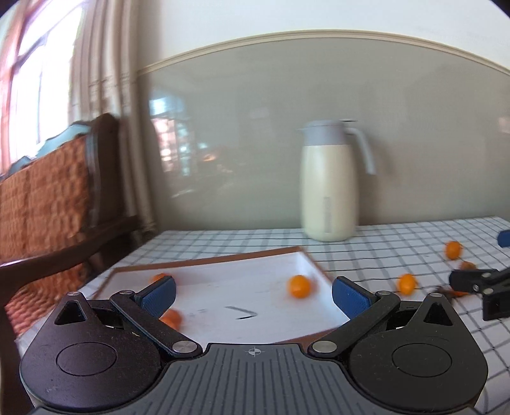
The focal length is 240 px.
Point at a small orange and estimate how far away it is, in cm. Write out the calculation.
Pixel: (298, 286)
Opposite edges: (287, 286), (311, 286)
Span in pixels = 311 - 287 = 24 px
Actual span ≈ 3.4 cm
Distance from the camera = focal length * actual span / span in pixels = 240 * 3.4 / 24 = 34.0 cm
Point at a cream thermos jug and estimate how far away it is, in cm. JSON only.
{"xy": [330, 196], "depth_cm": 50.1}
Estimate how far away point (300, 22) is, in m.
0.53
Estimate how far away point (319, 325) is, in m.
0.27
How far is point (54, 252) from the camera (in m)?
0.37
